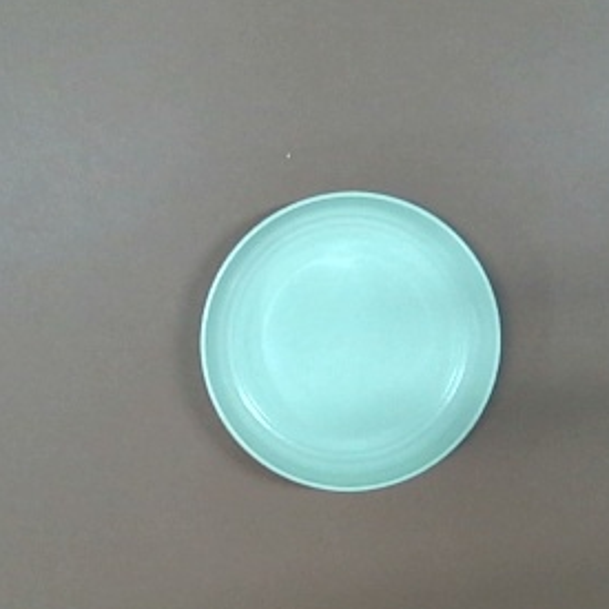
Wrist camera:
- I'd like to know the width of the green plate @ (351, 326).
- 17.9 centimeters.
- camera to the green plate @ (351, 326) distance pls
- 53.1 centimeters.
